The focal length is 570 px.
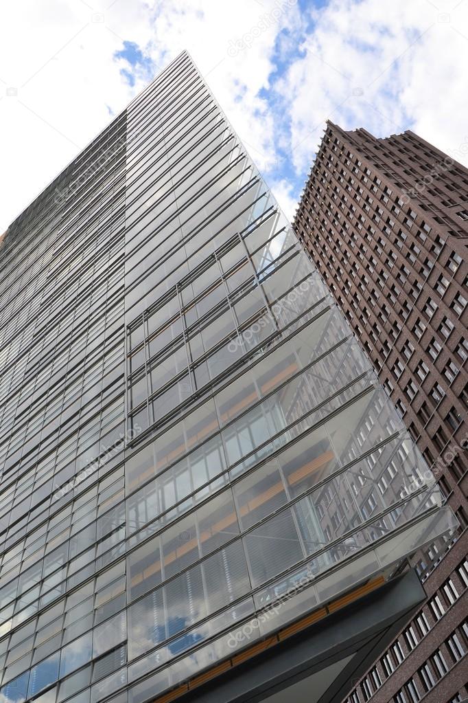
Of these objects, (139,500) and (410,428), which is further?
(410,428)

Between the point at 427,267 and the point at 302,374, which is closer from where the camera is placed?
the point at 302,374

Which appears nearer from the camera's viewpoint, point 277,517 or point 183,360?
point 277,517

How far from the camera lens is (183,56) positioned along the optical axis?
39.7 meters

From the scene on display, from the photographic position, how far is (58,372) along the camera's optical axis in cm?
2423

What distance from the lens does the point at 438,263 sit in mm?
54750

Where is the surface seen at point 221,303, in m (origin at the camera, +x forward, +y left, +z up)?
(16.89, 0.35, 1.41)

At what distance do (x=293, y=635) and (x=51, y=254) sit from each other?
30909mm

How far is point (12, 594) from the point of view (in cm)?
1764

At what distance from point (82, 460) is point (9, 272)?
93.7 feet

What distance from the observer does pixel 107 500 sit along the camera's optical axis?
16219 millimetres

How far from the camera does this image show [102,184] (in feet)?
116

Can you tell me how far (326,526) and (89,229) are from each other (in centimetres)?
2630

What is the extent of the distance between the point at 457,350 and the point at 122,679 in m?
44.2

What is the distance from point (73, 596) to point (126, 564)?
2408 mm

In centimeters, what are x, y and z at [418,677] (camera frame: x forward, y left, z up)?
(4616, -1487, -2615)

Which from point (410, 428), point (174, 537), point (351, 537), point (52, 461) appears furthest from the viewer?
point (410, 428)

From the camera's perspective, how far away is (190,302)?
1823 cm

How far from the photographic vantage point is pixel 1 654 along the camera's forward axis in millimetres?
16297

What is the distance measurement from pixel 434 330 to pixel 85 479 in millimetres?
42936

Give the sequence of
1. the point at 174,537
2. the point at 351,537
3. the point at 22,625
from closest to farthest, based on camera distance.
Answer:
the point at 351,537 < the point at 174,537 < the point at 22,625

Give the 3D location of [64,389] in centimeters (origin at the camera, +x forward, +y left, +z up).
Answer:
(2289, 677, -150)

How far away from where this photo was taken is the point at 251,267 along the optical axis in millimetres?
16500
